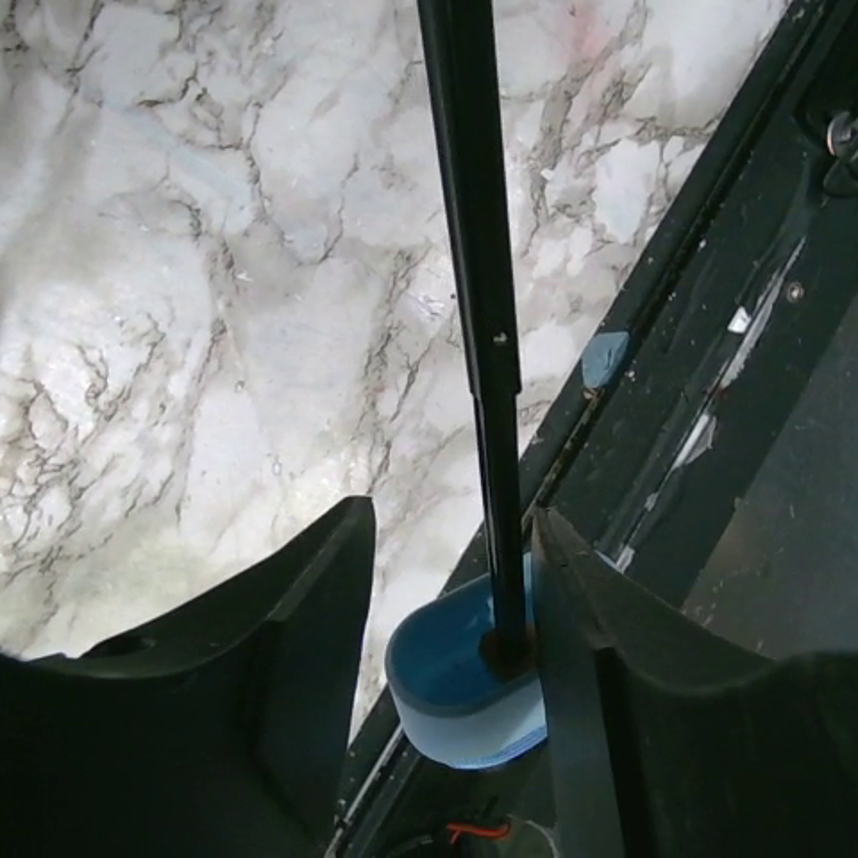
From the end effector fingertips to the thin black shaft it is 95 millimetres.
